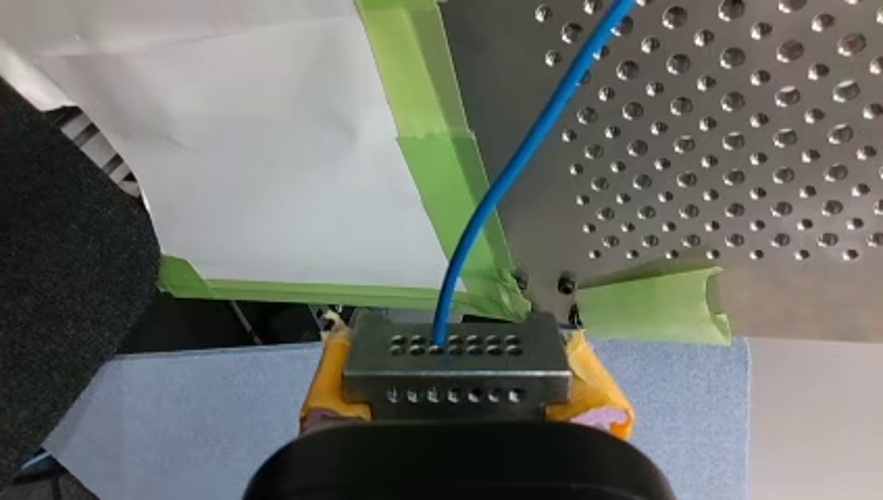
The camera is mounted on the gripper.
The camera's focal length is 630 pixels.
### Need the closer of the perforated metal block at (707, 163) and the green tape at (661, 307) to the camera. Reply in plain English.
Between the green tape at (661, 307) and the perforated metal block at (707, 163), the nearer to the camera turns out to be the perforated metal block.

### wondering how long the green tape at (661, 307) is
Reply in plain English.
Measured along its longest side, the green tape at (661, 307) is about 3.0 in.

